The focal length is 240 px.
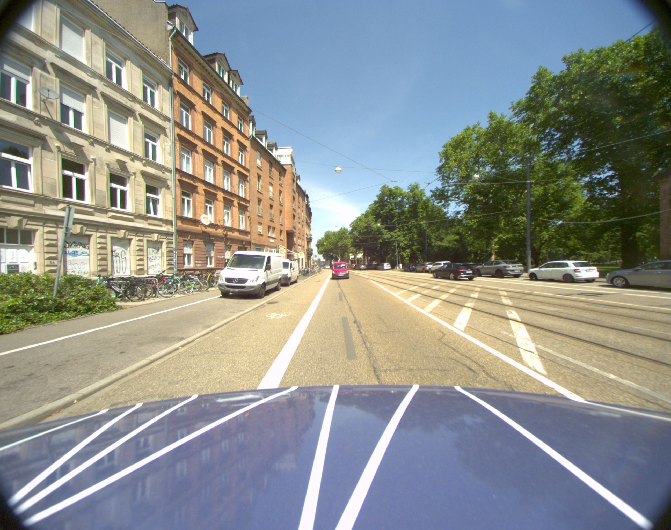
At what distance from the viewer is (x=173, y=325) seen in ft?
21.9

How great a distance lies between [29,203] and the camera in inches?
392

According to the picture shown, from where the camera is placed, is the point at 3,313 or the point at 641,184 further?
the point at 641,184

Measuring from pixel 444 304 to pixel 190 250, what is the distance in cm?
1771

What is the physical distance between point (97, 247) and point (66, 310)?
7.40 m

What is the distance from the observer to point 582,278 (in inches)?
585

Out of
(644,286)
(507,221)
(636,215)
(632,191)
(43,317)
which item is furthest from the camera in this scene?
(507,221)

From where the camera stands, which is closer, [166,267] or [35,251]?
[35,251]

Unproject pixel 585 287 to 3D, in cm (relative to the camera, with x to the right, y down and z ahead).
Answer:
(1530, 121, 1451)

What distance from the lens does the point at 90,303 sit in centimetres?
753

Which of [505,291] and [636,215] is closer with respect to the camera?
[505,291]

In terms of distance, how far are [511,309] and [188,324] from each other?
10.5 m

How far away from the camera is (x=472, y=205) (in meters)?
30.5

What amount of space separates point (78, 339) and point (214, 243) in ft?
51.6

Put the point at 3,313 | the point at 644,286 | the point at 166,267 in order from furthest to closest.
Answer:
1. the point at 166,267
2. the point at 644,286
3. the point at 3,313

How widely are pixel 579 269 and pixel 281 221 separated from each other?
30.4 metres

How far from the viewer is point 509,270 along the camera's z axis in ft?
66.0

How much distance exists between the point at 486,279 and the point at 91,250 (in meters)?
27.8

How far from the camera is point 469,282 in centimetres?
1764

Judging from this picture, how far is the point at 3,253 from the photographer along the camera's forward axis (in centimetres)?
948

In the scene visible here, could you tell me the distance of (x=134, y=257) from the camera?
13.9 metres

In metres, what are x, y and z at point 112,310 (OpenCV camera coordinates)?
(-7.65, 1.47, 8.05)

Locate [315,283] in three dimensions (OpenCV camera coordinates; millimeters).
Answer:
(-1935, 1416, 21448)
